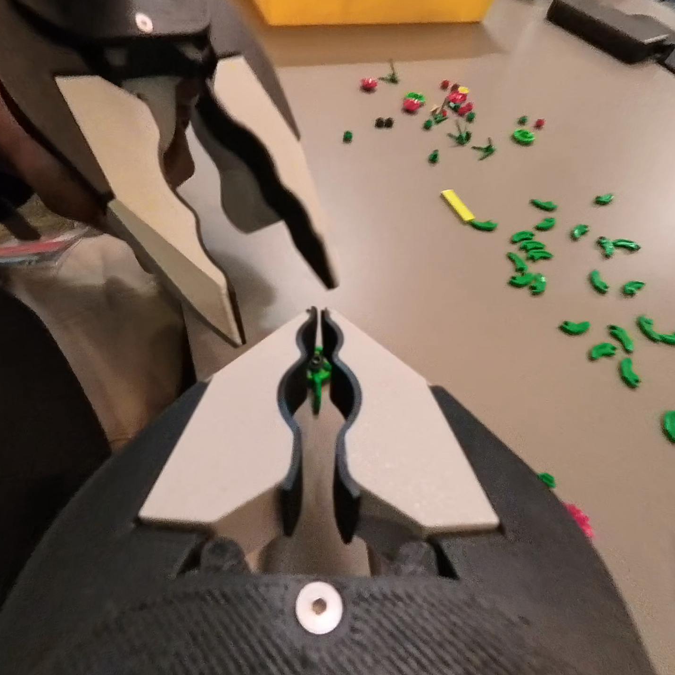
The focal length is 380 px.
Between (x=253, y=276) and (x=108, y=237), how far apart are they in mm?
140

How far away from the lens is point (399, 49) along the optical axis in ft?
1.333

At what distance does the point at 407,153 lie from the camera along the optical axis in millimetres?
308

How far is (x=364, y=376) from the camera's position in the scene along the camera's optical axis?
9.8cm

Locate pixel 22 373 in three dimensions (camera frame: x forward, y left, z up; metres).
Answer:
(0.150, 0.130, -0.015)

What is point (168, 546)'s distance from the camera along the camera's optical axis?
5.9 centimetres

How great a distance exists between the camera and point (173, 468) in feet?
0.233

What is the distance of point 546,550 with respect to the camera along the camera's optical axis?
0.201ft

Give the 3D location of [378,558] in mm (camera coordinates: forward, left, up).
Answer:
(146, -15, -86)

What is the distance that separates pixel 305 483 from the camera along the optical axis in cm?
16.4

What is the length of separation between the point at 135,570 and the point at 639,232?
364mm

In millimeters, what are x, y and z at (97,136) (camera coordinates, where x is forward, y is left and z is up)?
(121, 78, 65)

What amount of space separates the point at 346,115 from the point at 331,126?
21 mm

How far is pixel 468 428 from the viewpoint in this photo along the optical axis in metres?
0.084

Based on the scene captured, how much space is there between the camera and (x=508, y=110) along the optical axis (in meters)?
0.367

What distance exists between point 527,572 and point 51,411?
0.173 meters

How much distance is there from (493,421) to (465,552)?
0.144 meters

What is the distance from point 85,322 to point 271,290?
0.120 meters
